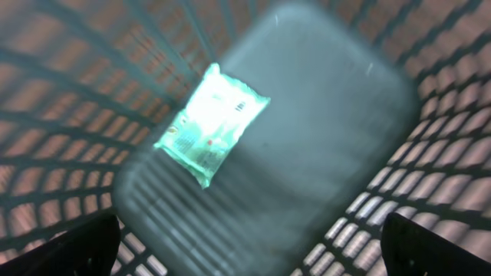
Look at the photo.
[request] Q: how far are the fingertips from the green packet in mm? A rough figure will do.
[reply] 198 mm
